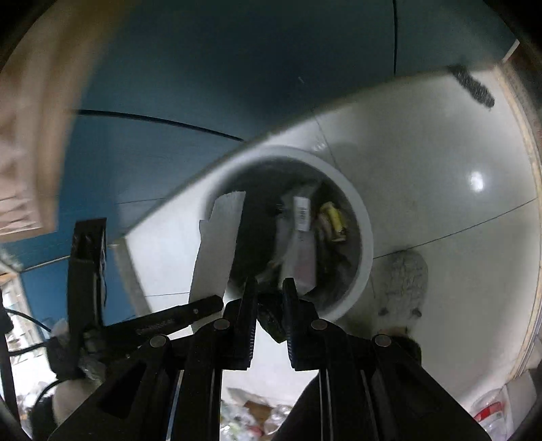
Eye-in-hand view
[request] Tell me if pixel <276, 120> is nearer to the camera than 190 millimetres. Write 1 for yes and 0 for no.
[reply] 0
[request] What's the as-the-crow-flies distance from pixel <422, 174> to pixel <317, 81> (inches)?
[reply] 12.1 inches
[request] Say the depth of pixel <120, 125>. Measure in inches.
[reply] 7.4 inches
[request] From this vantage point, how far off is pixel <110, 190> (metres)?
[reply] 0.367 metres
